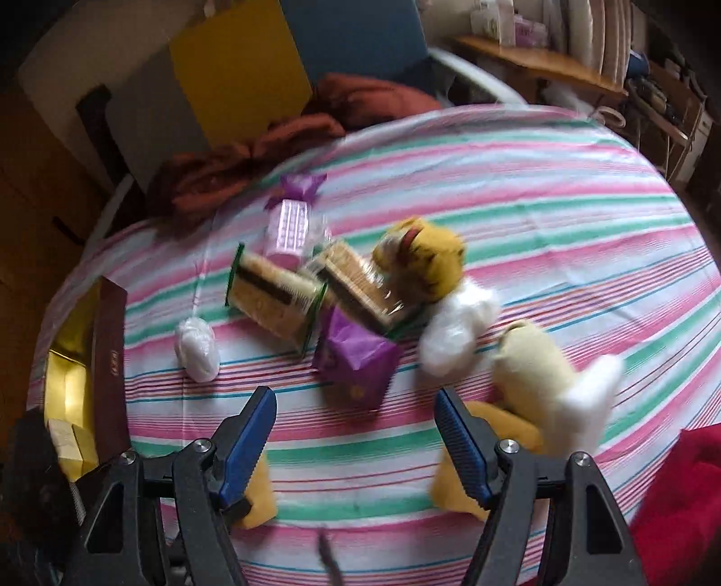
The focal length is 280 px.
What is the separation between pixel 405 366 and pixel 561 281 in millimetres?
160

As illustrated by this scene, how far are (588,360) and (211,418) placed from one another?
32.3cm

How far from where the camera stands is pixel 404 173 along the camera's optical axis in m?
0.28

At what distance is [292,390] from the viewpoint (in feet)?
0.68

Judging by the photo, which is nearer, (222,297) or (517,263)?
(517,263)

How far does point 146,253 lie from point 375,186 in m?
0.36

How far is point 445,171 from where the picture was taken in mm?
273

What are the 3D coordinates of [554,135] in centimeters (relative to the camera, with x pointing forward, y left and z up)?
(27.1, -30.6, 27.3)

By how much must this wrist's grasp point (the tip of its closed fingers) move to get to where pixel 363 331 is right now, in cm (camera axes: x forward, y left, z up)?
(5.2, -0.5, 2.6)

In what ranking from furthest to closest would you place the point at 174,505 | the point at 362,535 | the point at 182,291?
the point at 182,291
the point at 174,505
the point at 362,535

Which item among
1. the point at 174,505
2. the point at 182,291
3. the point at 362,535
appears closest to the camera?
the point at 362,535

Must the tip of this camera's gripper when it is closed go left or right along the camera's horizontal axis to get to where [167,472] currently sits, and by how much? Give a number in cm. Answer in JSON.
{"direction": "left", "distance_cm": 5.9}

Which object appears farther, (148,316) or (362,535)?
(148,316)

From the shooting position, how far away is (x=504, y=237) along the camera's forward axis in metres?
0.23

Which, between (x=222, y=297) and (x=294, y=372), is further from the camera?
(x=222, y=297)

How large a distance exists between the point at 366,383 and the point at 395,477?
0.07 metres

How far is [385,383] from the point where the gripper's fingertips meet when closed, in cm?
5.1

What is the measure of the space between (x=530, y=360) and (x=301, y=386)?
16.3cm

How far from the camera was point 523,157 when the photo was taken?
0.858 ft

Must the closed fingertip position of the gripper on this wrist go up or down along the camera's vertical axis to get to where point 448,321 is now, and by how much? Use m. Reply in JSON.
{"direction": "up", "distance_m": 0.033}

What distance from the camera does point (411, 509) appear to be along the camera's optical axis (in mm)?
152

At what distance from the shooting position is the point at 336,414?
194 mm

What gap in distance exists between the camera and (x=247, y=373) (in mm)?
222

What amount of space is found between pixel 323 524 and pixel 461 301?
0.18 meters

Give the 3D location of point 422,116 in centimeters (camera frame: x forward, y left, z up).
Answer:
(30.1, -9.4, 27.4)

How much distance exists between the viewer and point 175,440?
206 mm

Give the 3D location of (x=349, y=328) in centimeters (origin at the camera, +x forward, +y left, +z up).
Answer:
(18.1, 0.3, -0.9)
